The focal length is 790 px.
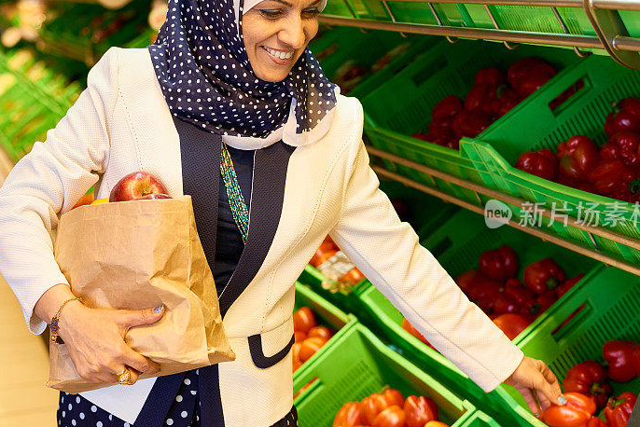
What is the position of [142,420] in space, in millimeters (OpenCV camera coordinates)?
(-350, 409, 1554)

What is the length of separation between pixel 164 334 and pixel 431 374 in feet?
4.59

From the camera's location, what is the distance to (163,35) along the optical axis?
1.58 metres

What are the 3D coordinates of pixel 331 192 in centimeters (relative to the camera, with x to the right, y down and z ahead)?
(2, -4, 161)

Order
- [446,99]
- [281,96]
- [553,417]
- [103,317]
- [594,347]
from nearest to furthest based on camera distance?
[103,317] < [281,96] < [553,417] < [594,347] < [446,99]

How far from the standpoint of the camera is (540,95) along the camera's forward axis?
234 cm

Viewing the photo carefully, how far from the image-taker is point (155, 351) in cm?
131

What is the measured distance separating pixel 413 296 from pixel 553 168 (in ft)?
2.63

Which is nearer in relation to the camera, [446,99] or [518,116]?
[518,116]

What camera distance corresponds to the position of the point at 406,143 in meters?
2.50

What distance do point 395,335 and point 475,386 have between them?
41 cm

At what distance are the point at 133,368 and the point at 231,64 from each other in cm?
58

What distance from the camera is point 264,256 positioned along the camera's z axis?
1546 millimetres

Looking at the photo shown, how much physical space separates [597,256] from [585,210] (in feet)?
0.50

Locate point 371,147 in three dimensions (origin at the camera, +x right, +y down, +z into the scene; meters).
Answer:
(0.18, -0.23, 2.78)

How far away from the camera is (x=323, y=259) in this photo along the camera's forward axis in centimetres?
320

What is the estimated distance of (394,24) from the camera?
2168 mm

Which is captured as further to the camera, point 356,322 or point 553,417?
point 356,322

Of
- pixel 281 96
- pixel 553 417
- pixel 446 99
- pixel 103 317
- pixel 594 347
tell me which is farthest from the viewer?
pixel 446 99

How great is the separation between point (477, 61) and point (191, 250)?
6.71 ft

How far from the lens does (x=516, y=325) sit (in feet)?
8.29

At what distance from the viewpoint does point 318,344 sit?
2.88 metres

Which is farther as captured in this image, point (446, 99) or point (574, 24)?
point (446, 99)
